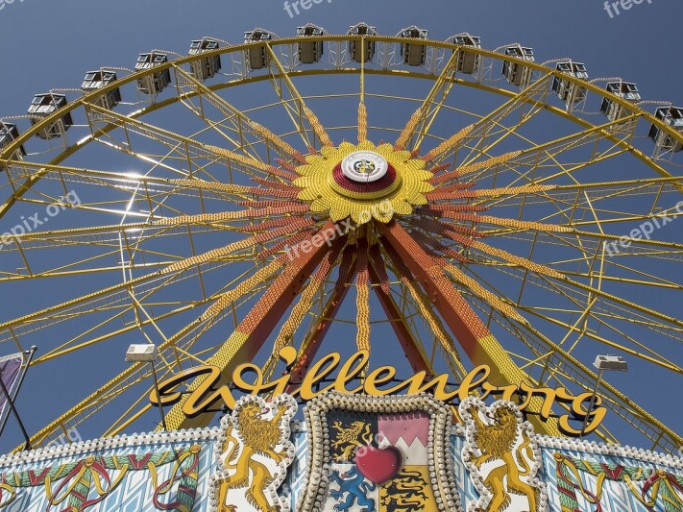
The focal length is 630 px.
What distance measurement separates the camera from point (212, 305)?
16.5m

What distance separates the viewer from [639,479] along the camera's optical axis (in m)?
10.9

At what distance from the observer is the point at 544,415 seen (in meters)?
12.4

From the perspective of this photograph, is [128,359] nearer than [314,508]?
No

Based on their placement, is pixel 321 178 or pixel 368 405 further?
pixel 321 178

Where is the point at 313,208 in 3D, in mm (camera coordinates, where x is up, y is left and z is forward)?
(1381, 814, 18404)

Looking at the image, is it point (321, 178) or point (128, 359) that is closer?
point (128, 359)

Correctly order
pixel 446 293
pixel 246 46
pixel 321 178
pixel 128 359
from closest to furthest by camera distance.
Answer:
pixel 128 359
pixel 446 293
pixel 321 178
pixel 246 46

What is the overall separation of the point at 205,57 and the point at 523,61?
13135 mm

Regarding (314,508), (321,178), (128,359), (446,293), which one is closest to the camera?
(314,508)

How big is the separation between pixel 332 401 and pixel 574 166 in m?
15.4

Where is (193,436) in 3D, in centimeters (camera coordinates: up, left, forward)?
(-325, 266, 1135)

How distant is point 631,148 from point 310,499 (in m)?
19.0

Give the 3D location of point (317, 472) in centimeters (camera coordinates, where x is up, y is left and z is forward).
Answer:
(-365, 40, 1059)

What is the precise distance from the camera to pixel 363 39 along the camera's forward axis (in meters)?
27.1

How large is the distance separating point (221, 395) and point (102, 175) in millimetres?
10096

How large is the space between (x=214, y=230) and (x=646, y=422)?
44.9 feet

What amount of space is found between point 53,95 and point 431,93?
14.4m

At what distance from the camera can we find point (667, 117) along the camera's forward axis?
77.3 feet

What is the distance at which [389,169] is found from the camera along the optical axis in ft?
63.5

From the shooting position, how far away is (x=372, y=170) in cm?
1915

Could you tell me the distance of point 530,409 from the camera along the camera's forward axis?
1281 cm

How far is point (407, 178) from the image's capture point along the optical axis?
773 inches
